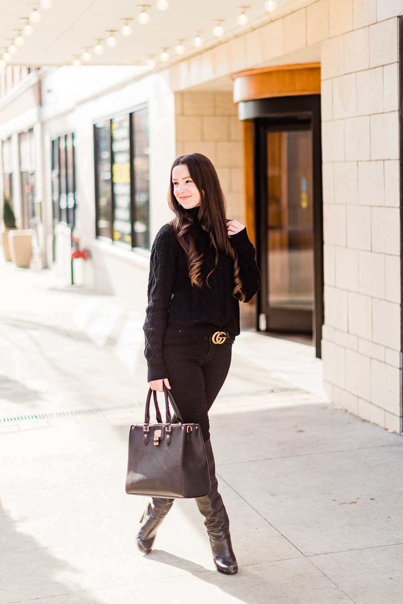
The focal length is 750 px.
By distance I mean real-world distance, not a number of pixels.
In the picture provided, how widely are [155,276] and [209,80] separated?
5.99 metres

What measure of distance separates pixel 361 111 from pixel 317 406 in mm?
2386

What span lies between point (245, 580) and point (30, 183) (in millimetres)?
21511

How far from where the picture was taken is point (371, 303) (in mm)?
5672

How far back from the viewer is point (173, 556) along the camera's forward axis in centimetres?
363

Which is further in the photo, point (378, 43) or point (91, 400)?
point (91, 400)

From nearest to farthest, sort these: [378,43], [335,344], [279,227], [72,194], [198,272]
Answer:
1. [198,272]
2. [378,43]
3. [335,344]
4. [279,227]
5. [72,194]

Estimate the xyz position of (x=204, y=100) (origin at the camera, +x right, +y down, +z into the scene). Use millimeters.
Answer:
(34, -2625, 9844)

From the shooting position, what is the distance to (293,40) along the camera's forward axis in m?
6.67

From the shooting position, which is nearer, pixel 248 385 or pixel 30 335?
pixel 248 385

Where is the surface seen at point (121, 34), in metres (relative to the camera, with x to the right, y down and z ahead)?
(-0.82, -2.75, 7.75)

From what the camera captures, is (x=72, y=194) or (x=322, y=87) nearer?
(x=322, y=87)

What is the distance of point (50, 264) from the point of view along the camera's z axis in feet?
64.0

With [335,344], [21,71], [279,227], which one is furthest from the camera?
[21,71]

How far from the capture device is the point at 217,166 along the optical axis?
384 inches

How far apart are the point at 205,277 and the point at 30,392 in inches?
153

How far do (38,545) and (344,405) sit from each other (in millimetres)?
3110

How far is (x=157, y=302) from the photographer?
10.9ft

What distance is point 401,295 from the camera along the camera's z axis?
207 inches

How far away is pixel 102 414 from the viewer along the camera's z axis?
6.11m

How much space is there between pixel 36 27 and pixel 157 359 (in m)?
5.29

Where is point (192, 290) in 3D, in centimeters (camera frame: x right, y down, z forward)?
(-4, -5, 337)

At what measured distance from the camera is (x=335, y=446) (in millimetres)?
5219
